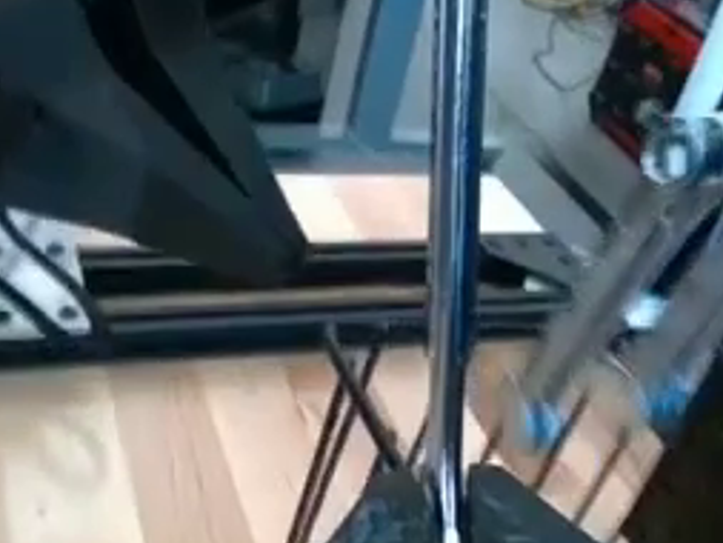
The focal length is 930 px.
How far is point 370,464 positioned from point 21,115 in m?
0.264

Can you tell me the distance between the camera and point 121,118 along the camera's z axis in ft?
0.628

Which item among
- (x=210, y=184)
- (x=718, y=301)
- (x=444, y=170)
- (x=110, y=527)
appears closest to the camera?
(x=444, y=170)

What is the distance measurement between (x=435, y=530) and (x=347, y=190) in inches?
21.20

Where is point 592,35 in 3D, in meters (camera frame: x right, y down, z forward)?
(0.834, -0.842, 3.452)

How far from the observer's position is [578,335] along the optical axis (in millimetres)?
239

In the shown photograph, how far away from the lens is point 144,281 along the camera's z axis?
18.82 inches

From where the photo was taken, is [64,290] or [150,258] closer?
[64,290]

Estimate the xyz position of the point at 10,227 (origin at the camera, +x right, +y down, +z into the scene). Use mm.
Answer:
(-177, -22, 463)

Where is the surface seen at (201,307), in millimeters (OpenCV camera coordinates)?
(-81, 19, 467)

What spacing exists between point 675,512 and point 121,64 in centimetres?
27.6

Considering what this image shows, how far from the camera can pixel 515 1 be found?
362.7cm

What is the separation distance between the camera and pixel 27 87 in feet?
0.611

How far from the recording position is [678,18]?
2.436 metres

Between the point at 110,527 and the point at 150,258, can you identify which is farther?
the point at 150,258

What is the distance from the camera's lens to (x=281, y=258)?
0.645 feet

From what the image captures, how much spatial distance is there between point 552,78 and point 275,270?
2943 millimetres

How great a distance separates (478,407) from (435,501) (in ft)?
1.249

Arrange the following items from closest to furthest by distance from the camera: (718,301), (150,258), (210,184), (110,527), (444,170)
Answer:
(444,170) < (210,184) < (718,301) < (110,527) < (150,258)

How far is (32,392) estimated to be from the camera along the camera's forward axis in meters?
0.413

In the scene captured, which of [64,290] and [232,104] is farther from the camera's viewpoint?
[64,290]

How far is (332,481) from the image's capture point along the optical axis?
40.3 cm

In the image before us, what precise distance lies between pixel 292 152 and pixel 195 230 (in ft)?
6.790
